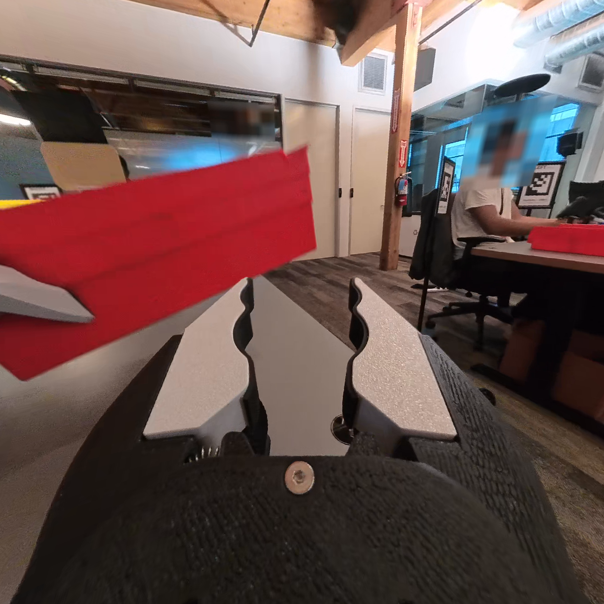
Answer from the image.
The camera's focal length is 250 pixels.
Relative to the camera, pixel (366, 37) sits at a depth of 324.9 cm.
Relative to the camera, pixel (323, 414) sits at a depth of 24.2 cm.
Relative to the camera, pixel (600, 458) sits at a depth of 91.2 cm.
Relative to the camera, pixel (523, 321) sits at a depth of 130.3 cm.
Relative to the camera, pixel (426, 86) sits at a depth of 405.6 cm.
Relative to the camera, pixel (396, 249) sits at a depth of 356.8 cm.
